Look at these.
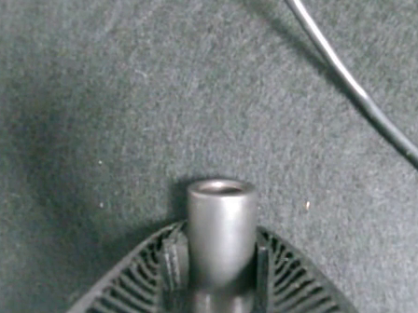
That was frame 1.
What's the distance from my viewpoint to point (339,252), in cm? ~12.3 centimeters
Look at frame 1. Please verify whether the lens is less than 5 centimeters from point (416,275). No
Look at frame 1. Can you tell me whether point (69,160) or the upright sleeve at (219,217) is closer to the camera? The upright sleeve at (219,217)
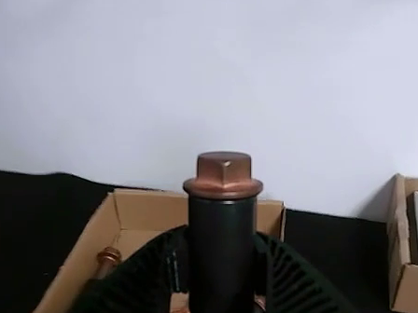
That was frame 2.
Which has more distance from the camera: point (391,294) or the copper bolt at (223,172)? Point (391,294)
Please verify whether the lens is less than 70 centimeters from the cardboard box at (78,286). Yes
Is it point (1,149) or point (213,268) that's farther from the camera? Point (1,149)
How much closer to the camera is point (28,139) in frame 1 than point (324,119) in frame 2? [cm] 20.4 centimeters
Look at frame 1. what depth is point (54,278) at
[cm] ~14.6 centimeters
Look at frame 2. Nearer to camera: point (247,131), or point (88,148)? Point (247,131)
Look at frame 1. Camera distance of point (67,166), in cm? ~14.6 centimeters
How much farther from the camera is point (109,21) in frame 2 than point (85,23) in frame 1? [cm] 21.1 centimeters
